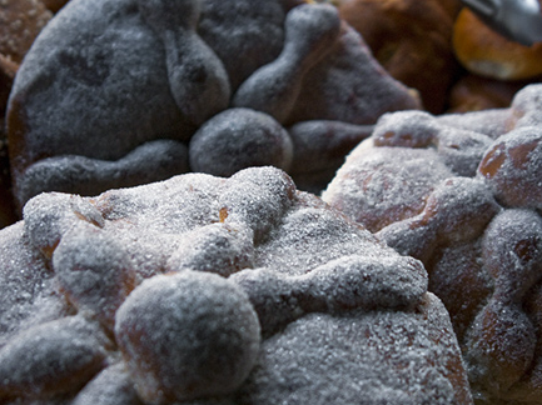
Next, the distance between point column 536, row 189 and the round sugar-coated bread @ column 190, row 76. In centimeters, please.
14.6 cm.
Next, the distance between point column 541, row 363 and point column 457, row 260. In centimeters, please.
4.6 cm.
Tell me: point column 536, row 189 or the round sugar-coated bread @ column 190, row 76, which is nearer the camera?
Point column 536, row 189.
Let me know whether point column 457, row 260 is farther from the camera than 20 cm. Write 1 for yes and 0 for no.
1
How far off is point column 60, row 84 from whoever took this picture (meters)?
0.330 m.
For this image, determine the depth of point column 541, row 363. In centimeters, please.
27.2 cm.
